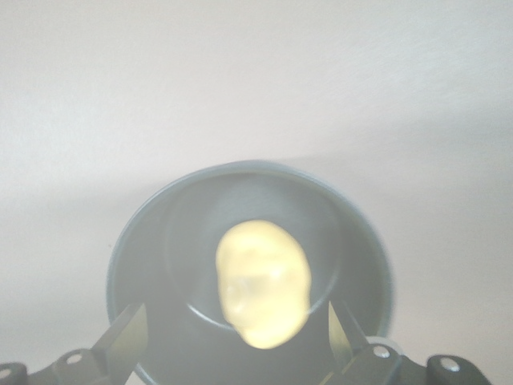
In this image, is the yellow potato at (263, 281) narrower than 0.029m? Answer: No
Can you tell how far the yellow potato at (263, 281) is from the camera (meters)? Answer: 0.207m
